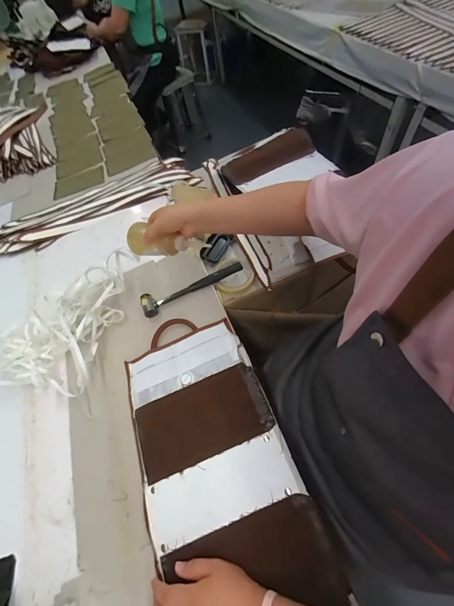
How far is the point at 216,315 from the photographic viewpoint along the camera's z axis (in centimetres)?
58.0

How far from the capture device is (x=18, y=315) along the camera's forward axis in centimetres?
62.4

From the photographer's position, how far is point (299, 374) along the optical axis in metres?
0.50

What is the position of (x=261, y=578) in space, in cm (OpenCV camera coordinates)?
(4.5, 35.9, 33.2)

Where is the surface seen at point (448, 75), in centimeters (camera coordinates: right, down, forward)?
(73.9, -76.0, 85.0)

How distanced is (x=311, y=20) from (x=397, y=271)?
1.83 metres

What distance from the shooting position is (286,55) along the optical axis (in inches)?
63.29

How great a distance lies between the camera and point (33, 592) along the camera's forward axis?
379 mm

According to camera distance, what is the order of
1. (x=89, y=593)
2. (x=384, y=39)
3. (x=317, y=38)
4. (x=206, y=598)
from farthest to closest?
(x=317, y=38), (x=384, y=39), (x=89, y=593), (x=206, y=598)

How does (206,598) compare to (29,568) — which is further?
(29,568)

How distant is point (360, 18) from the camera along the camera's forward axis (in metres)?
1.11

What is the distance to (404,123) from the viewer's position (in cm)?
107.9

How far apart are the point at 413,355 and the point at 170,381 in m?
0.39

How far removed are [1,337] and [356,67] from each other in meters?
1.67

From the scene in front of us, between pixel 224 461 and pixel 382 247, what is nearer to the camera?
pixel 382 247

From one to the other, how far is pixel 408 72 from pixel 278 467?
139.9cm

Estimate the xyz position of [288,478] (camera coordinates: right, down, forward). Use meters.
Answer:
(0.091, 0.262, 0.380)

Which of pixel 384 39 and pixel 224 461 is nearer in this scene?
pixel 224 461

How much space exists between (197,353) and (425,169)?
42.0 cm

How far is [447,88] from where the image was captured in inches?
33.82

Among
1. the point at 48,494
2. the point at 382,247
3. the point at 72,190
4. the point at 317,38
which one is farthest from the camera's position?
the point at 317,38

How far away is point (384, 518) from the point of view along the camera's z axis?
347 mm

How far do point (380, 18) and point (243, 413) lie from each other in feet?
5.56
